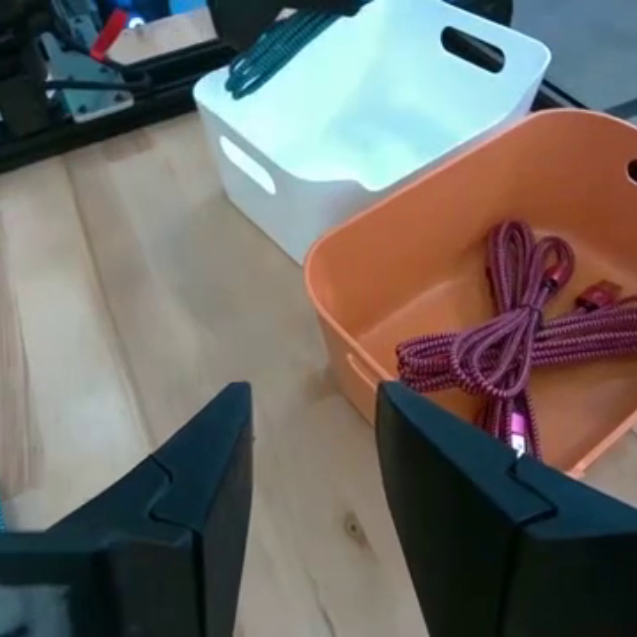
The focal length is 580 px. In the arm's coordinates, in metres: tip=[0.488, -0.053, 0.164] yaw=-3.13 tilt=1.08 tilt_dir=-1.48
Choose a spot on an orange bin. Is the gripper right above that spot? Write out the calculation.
Orange bin: pixel (393, 266)
Going straight down, the gripper lands at: (357, 626)
Error right in the picture ~ 0.035 m
Error up in the picture ~ 0.165 m
Picture right, in the arm's axes = (cos(yaw), sin(yaw)) = (cos(-3.13), sin(-3.13)) = (-1.000, -0.012)
Picture up, in the arm's axes = (-sin(yaw), cos(yaw)) = (0.012, -1.000)
Move = error right * picture right + error up * picture up = 0.035 * (-1.000, -0.012) + 0.165 * (0.012, -1.000) = (-0.033, -0.165) m
New position = tip + move = (0.488, -0.053) + (-0.033, -0.165) = (0.455, -0.218) m
Distance to move = sqrt((-0.033)**2 + (-0.165)**2) = 0.168 m
Lined up (within 0.02 m)? 0.168 >= 0.02, so no
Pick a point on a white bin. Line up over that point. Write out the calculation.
White bin: pixel (374, 105)
Going straight down, the gripper lands at: (357, 626)
Error right in the picture ~ 0.046 m
Error up in the picture ~ 0.363 m
Picture right, in the arm's axes = (cos(yaw), sin(yaw)) = (cos(-3.13), sin(-3.13)) = (-1.000, -0.012)
Picture up, in the arm's axes = (-sin(yaw), cos(yaw)) = (0.012, -1.000)
Move = error right * picture right + error up * picture up = 0.046 * (-1.000, -0.012) + 0.363 * (0.012, -1.000) = (-0.042, -0.364) m
New position = tip + move = (0.488, -0.053) + (-0.042, -0.364) = (0.446, -0.417) m
Distance to move = sqrt((-0.042)**2 + (-0.364)**2) = 0.366 m
Already lined up (within 0.02 m)? 0.366 >= 0.02, so no
